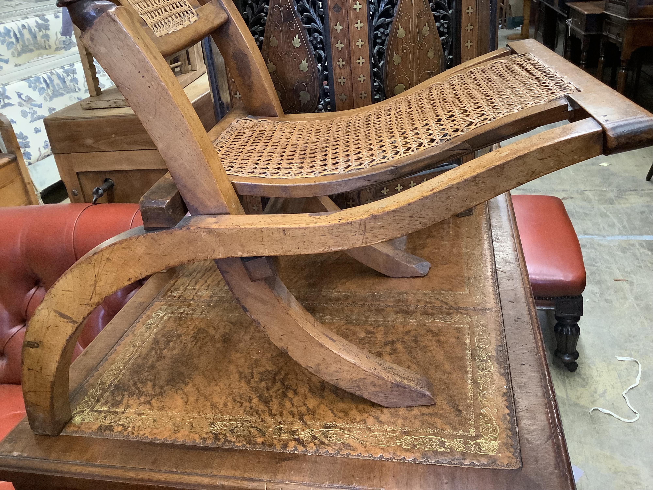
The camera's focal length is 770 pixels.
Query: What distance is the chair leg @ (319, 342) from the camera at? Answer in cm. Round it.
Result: The camera is 104cm from the chair leg @ (319, 342).
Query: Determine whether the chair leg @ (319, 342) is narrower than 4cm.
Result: No.
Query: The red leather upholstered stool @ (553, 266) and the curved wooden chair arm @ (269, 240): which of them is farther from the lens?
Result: The red leather upholstered stool is the farther one.
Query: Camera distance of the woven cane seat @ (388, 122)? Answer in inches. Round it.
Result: Roughly 47in from the viewpoint.
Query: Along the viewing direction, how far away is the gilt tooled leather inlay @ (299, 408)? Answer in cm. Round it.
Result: Approximately 111cm.
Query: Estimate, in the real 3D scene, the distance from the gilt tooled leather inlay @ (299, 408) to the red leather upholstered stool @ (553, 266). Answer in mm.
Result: Just about 791mm.
